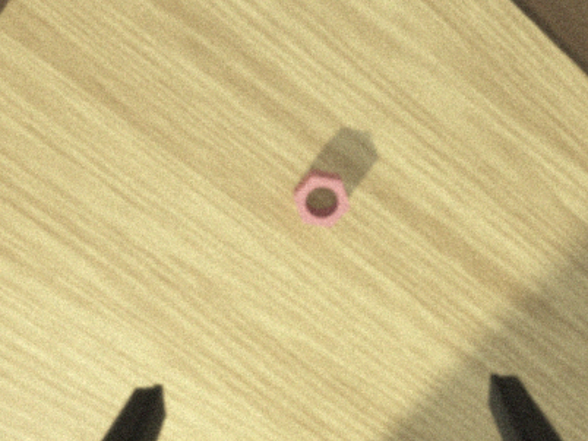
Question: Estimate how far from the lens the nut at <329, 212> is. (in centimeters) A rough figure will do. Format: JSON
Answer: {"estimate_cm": 21}

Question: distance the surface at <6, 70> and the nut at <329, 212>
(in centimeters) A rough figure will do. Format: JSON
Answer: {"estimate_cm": 11}

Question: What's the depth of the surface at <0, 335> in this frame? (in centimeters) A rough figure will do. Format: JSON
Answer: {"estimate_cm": 23}

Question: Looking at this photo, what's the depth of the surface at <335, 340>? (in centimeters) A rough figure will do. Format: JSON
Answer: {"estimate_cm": 23}

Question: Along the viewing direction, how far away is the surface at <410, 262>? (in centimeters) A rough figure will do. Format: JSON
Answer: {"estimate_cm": 22}

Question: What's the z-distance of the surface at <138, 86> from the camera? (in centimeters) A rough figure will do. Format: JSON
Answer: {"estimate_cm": 20}

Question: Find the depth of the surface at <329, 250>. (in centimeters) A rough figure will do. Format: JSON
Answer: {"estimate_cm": 22}

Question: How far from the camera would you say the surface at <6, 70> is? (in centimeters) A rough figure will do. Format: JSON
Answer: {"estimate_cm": 20}

